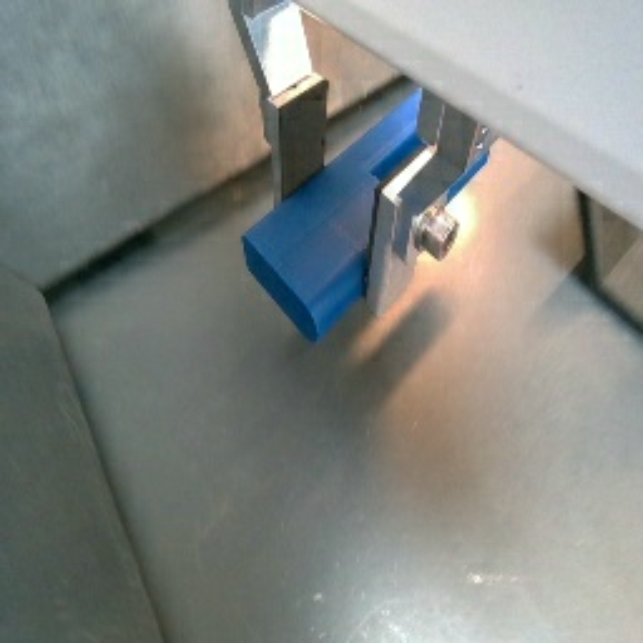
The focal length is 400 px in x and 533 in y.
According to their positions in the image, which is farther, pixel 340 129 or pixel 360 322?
pixel 340 129

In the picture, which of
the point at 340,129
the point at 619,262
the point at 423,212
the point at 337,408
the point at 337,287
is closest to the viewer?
the point at 423,212

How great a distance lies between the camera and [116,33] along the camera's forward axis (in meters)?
0.18

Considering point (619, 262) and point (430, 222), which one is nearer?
point (430, 222)

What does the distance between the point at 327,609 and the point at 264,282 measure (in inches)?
3.40

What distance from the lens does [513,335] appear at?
174 millimetres

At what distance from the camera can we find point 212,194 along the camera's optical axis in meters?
0.20

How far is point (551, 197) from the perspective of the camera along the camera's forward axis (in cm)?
21.7

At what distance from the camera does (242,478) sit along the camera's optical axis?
0.472 feet

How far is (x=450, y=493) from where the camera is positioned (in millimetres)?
142

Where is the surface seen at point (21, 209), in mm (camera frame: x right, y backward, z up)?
(-124, -165, 37)

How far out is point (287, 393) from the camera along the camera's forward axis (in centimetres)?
16.0

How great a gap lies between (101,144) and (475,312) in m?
0.18

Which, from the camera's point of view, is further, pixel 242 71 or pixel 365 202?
pixel 242 71

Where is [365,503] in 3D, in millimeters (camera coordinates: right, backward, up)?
(18, -140, -48)

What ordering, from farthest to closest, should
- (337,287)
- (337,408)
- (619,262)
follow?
(619,262)
(337,408)
(337,287)

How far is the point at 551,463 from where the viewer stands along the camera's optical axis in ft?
0.49

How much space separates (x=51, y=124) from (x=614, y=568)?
25.3 centimetres

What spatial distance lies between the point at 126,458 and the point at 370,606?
0.10 metres

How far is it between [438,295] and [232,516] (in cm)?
11.6

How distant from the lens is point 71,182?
173 millimetres

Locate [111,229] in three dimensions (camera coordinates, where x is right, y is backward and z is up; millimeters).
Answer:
(-94, -181, 33)

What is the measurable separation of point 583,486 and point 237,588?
0.13m
